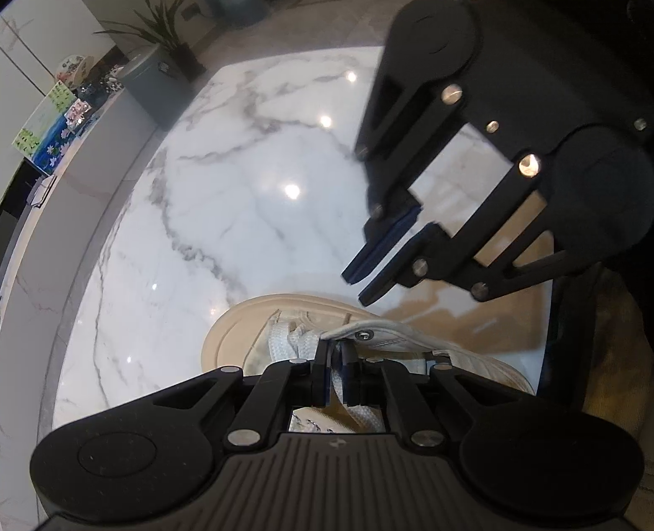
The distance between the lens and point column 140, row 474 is 0.039 m.
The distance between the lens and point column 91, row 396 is 0.307 m.
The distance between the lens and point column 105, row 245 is 0.410 m.
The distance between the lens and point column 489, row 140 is 0.095 m.
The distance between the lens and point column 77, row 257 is 1.082 m.
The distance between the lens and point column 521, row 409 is 0.061 m.
